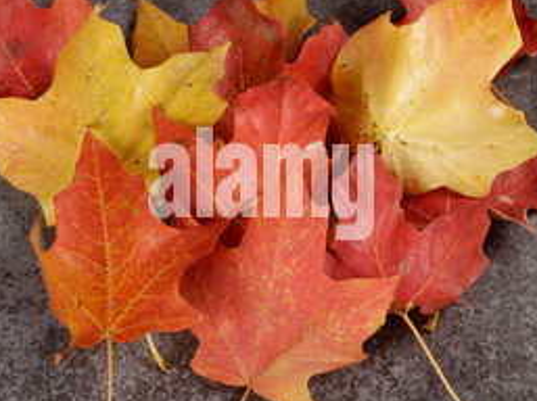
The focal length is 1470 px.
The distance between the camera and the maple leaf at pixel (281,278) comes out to 59.9 centimeters.
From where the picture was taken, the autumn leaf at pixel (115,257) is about 59.8 centimeters away.
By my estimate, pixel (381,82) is 63.5 centimeters from the camera.
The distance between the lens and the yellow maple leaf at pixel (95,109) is 62.9 centimeters.
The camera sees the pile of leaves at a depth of 59.1 centimeters.
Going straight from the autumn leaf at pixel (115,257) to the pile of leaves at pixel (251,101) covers 8.4 centimeters.
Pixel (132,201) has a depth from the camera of 59.1 centimeters.
